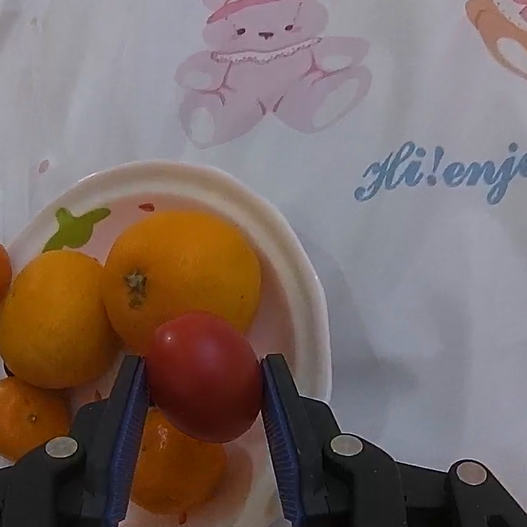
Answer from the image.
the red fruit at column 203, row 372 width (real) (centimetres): 3.7
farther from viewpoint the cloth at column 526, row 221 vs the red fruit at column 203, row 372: cloth
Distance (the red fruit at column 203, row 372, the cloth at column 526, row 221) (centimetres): 13.1
